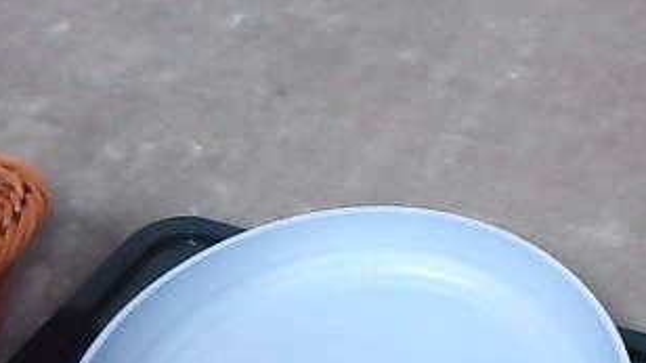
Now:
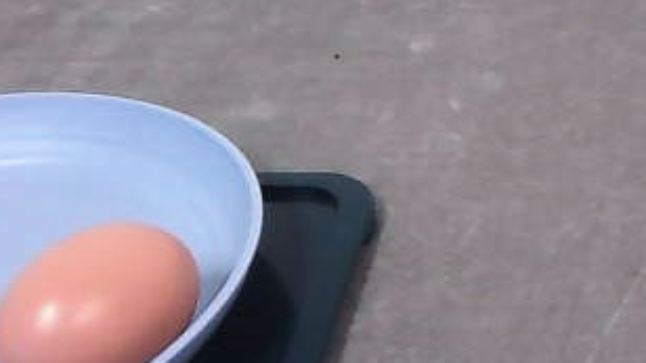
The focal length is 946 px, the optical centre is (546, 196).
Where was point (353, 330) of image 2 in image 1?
out of view
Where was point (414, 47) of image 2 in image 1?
out of view
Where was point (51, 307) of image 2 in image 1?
out of view
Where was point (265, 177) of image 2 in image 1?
[622, 332]
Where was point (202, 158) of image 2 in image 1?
[578, 321]
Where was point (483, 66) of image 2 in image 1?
out of view
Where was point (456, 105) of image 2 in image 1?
out of view
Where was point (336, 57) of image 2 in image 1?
out of view
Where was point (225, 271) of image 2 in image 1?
out of view
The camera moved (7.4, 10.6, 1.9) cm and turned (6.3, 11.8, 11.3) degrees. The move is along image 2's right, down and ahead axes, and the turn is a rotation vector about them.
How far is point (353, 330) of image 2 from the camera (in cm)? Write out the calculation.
Same point in image 1: out of view, so can't triangulate
Depth ~ 30.3 cm
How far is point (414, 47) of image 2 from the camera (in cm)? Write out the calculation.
Same point in image 1: out of view, so can't triangulate
Depth ~ 47.1 cm
